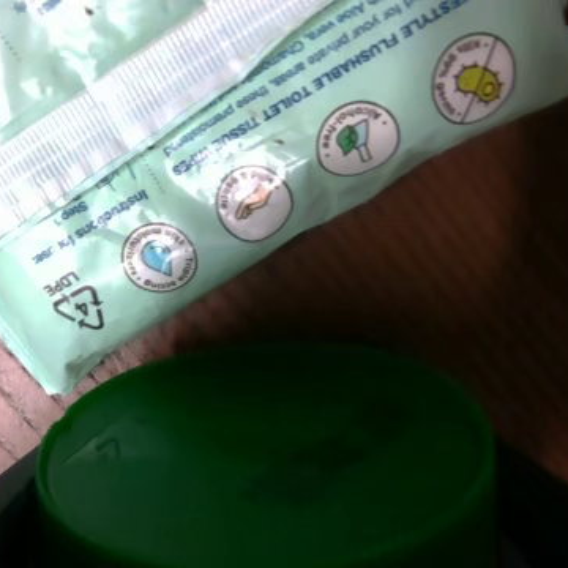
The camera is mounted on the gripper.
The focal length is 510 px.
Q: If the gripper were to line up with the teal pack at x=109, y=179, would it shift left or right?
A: Left
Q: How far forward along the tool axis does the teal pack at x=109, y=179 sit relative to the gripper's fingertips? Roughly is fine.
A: Roughly 1cm
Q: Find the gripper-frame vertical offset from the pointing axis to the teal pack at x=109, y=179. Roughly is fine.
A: Up by 5cm
